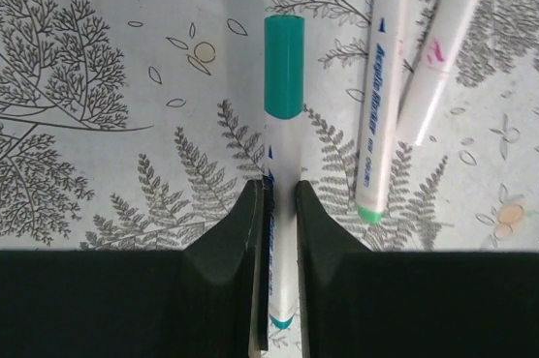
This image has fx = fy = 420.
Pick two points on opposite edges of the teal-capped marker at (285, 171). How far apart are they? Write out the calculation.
Actual size ≈ 1.2 cm
Endpoints: (265, 171), (299, 172)
Apparent size = sqrt((299 - 265)^2 + (172 - 171)^2) = 34 px
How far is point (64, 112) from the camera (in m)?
0.147
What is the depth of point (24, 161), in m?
0.152
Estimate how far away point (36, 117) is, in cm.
14.7
